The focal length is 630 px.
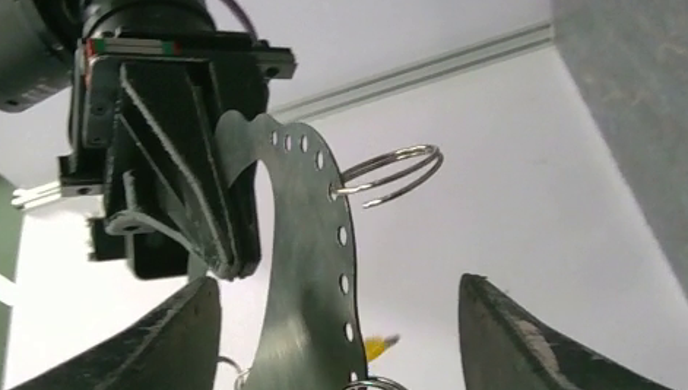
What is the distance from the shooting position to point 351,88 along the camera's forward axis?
3.376 ft

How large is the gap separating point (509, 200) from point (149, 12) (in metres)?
0.678

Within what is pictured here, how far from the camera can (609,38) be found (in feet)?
2.288

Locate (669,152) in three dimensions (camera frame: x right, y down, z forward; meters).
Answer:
(0.324, -0.042, 0.624)

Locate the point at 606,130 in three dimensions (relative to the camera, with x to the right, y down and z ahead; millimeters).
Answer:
(338, -82, 810)

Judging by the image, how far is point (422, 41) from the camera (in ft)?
3.190

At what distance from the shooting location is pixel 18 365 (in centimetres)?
93.7

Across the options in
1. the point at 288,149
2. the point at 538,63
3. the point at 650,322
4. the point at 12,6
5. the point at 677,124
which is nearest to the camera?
the point at 288,149

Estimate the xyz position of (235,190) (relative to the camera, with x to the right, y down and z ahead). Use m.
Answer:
(-0.033, -0.001, 0.196)

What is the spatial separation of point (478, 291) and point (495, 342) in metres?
0.023

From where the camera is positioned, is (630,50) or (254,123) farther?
(630,50)

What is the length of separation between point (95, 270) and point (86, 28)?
78.8 cm

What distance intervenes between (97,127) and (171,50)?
0.044 m

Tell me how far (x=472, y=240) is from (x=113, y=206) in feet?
2.110

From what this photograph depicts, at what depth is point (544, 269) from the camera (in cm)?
79.5

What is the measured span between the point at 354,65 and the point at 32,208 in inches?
23.58

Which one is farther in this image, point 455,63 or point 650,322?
point 455,63

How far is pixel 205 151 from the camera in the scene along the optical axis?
203 mm

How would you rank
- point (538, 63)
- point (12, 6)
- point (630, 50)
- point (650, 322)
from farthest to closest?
1. point (538, 63)
2. point (650, 322)
3. point (630, 50)
4. point (12, 6)

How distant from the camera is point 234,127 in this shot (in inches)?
7.57

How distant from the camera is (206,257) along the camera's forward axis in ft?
0.654

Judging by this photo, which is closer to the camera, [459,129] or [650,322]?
[650,322]

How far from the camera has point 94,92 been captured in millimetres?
223
